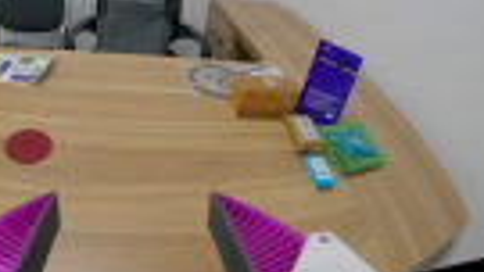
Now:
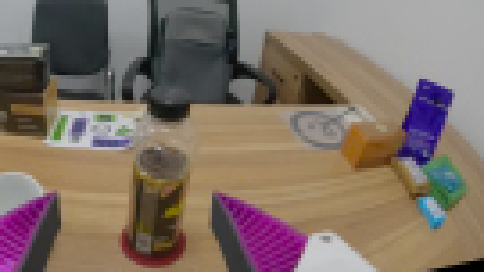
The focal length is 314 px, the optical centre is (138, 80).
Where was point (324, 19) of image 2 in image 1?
out of view
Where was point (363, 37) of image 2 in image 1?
[310, 7]
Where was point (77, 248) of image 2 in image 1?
out of view
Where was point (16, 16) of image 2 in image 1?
out of view
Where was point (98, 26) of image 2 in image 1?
out of view
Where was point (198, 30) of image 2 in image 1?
out of view
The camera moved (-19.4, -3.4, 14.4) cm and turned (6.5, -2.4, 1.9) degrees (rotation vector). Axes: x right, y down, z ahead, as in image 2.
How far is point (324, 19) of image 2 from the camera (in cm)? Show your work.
In image 1: out of view, so can't triangulate
Depth ≈ 161.0 cm
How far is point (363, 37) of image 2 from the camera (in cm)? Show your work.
In image 1: (310, 7)
Lens distortion: too large to triangulate
Depth ≈ 125.1 cm
